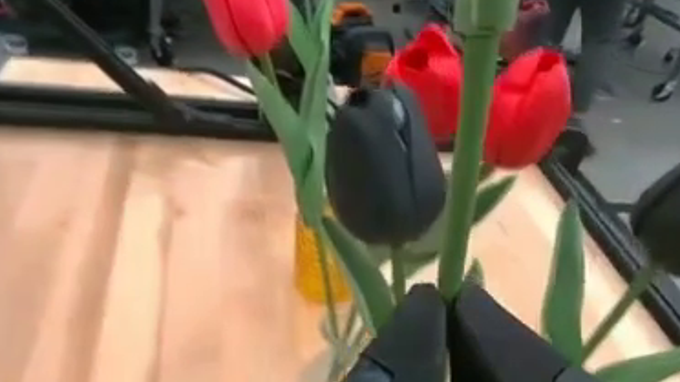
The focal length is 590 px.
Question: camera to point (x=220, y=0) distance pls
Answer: 251 millimeters

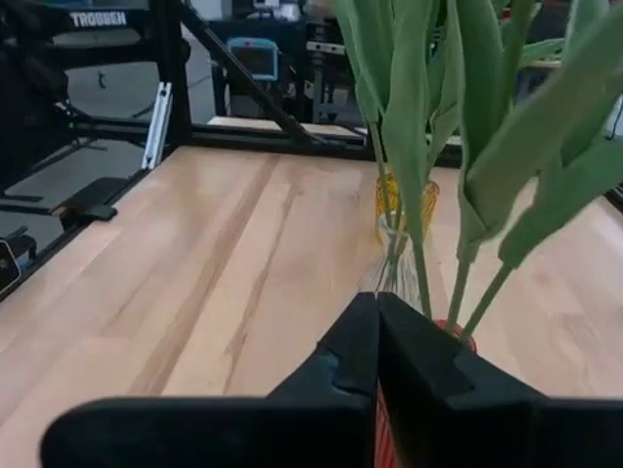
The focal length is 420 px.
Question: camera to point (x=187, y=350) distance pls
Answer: 358 millimeters

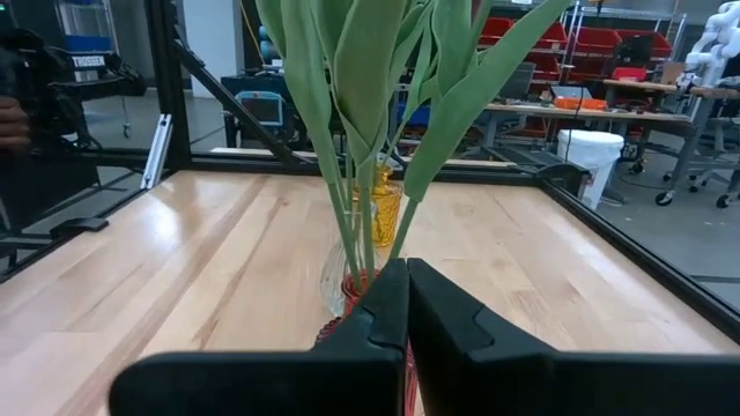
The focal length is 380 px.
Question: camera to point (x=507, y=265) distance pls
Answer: 464 millimeters

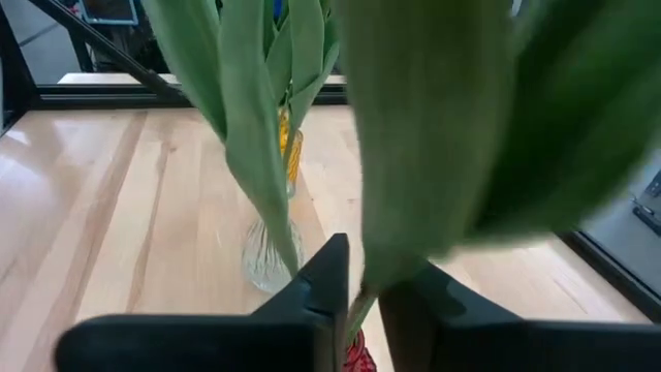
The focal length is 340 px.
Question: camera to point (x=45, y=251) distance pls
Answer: 334 millimeters

